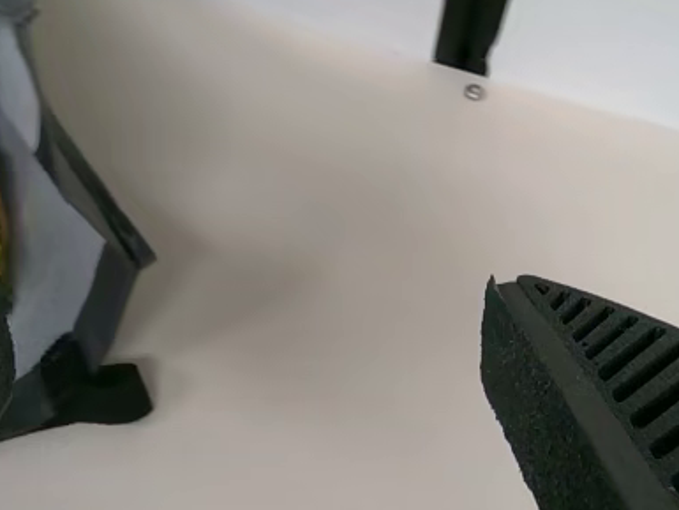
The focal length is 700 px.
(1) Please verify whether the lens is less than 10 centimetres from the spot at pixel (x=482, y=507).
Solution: No
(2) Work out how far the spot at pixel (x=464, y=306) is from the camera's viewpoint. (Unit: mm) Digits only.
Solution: 388
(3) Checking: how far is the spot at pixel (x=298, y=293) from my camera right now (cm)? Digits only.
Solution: 38.7
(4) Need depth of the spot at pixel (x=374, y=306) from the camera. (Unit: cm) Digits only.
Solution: 38.5
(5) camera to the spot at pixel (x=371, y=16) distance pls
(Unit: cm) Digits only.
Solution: 48.7
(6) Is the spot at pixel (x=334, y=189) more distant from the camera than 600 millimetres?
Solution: No
